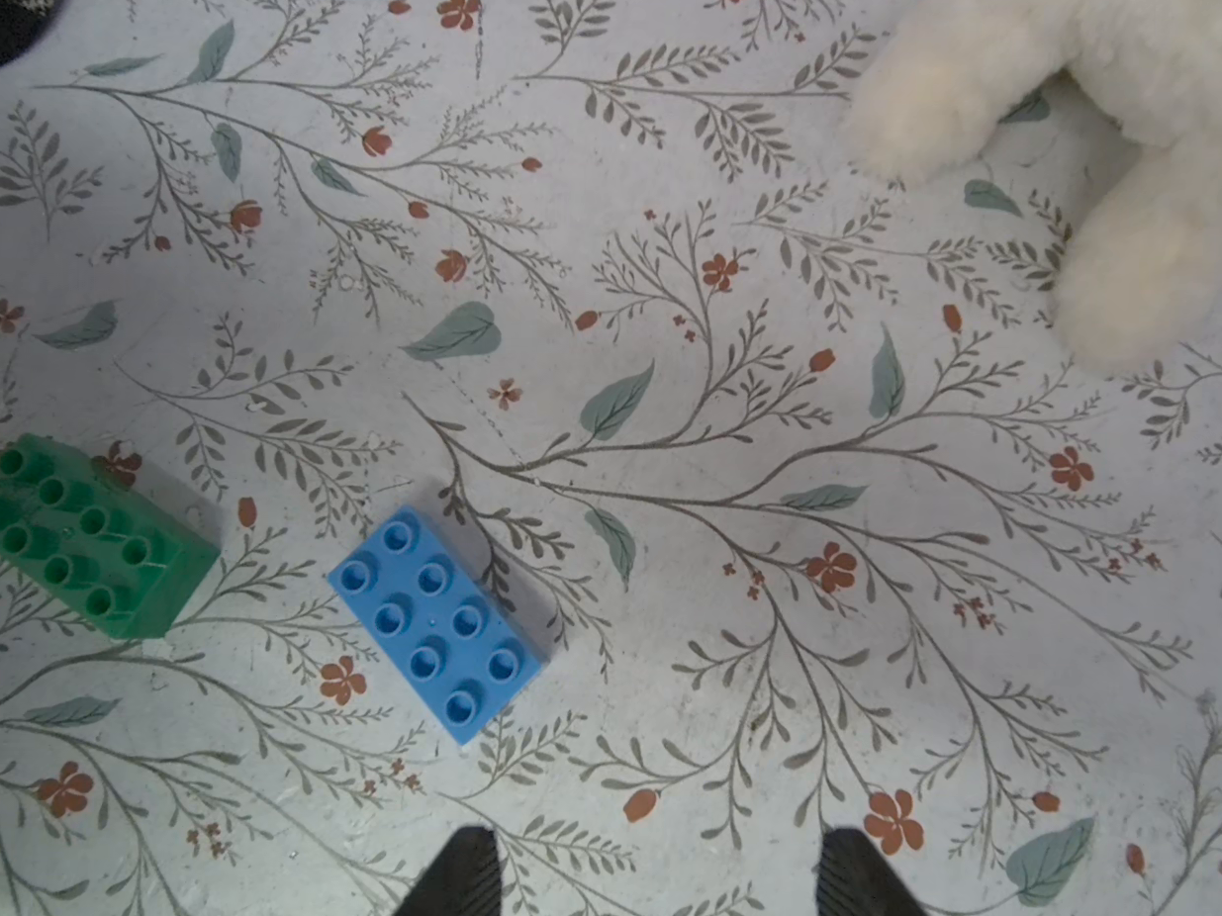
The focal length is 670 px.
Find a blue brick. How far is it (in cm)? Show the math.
Pixel: (442, 629)
Edge pixels: (366, 540), (504, 707)
Apparent span = sqrt((504 - 366)**2 + (707 - 540)**2) = 217 px
Actual span ~ 6.4 cm
Distance from the camera = focal length * actual span / apparent span = 670 * 6.4 / 217 = 19.8 cm
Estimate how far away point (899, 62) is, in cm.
22.5
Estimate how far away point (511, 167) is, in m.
0.250
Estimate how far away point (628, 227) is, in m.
0.247
